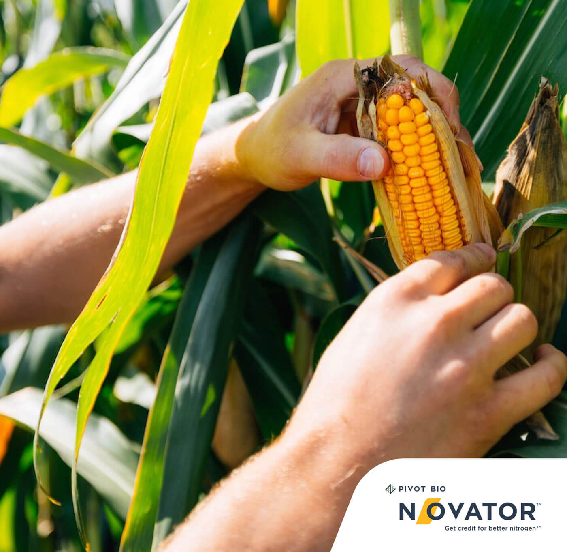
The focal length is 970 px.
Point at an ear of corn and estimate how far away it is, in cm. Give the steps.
Position in the image: (419, 168)
Opposite edges: (382, 61), (448, 250)
Size in the image = √((448 - 382)² + (250 - 61)²) = 200 px
Real size ≈ 10.5 cm
Depth = focal length · real size / size in the image = 970 · 10.5 / 200 = 50.9 cm
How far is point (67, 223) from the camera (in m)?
0.718
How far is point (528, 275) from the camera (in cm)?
55.8
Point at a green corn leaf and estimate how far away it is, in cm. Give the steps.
Position in the image: (205, 374)
Opposite edges: (156, 544), (244, 217)
Size in the image = √((244 - 156)² + (544 - 217)²) = 339 px
Real size ≈ 22.8 cm
Depth = focal length · real size / size in the image = 970 · 22.8 / 339 = 65.2 cm
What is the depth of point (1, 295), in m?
0.714
